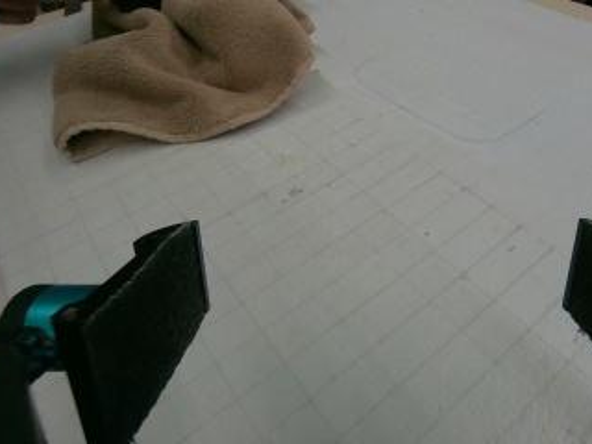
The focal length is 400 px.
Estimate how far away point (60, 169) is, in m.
0.27
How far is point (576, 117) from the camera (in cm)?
28.1
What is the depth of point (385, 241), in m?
0.22
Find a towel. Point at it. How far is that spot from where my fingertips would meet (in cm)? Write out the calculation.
Where the fingertips would meet: at (373, 245), depth ≈ 11.2 cm
Towel: at (180, 63), depth ≈ 30.0 cm
Forward = object depth − fingertip depth = 30.0 − 11.2 = 18.8 cm
Right of the fingertips ≈ -13.0 cm
Down from the fingertips ≈ -12.5 cm
Total distance = √(forward² + right² + down²) = √(18.8² + (-13.0)² + (-12.5)²) = 26.1 cm
